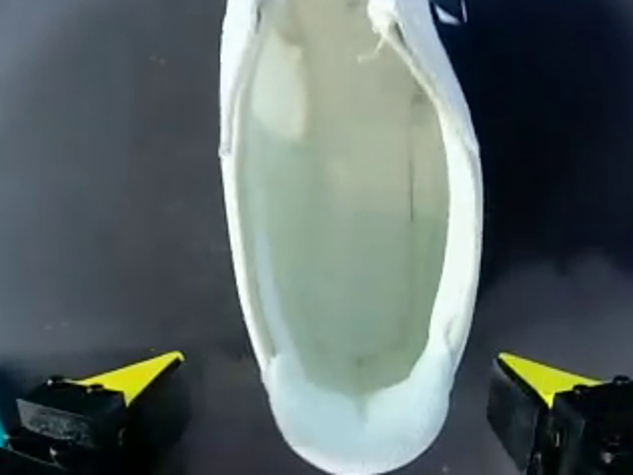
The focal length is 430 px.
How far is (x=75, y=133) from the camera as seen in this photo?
0.717 ft

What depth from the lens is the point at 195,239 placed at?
216mm

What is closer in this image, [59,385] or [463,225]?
[59,385]

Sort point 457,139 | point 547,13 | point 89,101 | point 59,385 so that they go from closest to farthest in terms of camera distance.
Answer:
1. point 59,385
2. point 457,139
3. point 547,13
4. point 89,101

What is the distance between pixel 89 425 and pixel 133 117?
0.19m

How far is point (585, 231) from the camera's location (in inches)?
7.79

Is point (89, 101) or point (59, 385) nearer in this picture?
point (59, 385)

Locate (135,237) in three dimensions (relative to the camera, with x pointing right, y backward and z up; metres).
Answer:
(-0.100, -0.219, -0.001)

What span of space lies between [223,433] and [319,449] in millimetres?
154

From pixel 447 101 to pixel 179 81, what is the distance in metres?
0.16

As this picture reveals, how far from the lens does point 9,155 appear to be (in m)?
0.22

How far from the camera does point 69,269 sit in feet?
0.74

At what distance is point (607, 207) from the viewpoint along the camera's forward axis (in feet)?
0.64

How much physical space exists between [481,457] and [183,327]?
186 mm

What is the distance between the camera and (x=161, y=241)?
21.8cm

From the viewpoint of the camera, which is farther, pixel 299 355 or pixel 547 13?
pixel 547 13

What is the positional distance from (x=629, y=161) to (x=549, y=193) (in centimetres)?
6.0

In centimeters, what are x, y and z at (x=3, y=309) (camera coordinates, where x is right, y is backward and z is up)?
(-21.7, -23.2, -5.5)

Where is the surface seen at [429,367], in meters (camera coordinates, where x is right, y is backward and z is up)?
(0.030, -0.110, -0.036)

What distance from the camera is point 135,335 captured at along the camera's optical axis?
0.733 feet

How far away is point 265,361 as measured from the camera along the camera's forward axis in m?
0.11

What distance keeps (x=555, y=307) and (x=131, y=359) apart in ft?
0.79

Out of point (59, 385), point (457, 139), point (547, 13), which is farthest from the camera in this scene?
point (547, 13)
